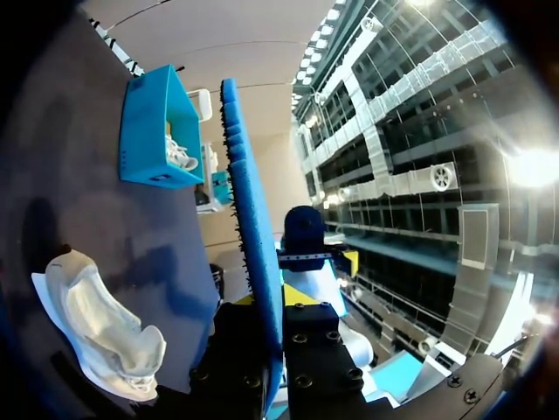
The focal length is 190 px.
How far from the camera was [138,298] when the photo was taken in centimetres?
30.0

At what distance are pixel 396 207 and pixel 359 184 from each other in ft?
4.793

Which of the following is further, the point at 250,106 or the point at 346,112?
the point at 346,112

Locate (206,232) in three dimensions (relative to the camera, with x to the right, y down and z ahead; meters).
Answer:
(-0.925, 0.228, 2.277)

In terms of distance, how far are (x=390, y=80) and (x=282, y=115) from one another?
3902mm

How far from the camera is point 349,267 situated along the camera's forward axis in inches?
8.37

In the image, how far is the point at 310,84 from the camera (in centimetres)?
600.7

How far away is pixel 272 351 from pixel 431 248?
18.806 feet

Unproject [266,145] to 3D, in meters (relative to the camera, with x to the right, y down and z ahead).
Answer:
(-0.163, -1.031, 2.635)

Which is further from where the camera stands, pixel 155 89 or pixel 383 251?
pixel 383 251

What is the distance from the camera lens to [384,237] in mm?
5377

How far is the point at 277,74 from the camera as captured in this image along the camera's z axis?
5.984 ft

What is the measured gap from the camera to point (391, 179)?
4.332m

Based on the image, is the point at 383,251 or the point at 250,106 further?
the point at 383,251

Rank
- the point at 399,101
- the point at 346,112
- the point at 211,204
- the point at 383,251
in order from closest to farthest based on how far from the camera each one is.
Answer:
1. the point at 211,204
2. the point at 399,101
3. the point at 383,251
4. the point at 346,112

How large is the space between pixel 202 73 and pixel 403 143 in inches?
199.58

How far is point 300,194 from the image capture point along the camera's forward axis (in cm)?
261.3

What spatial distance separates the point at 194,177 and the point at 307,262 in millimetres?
450

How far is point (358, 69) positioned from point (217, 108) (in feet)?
15.908

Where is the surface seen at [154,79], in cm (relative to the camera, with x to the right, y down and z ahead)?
(-31.8, -34.9, 29.7)

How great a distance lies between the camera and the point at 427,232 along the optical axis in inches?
150.05

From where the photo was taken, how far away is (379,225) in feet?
18.514

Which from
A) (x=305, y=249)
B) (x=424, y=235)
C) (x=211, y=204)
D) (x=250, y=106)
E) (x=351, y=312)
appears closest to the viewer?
(x=305, y=249)
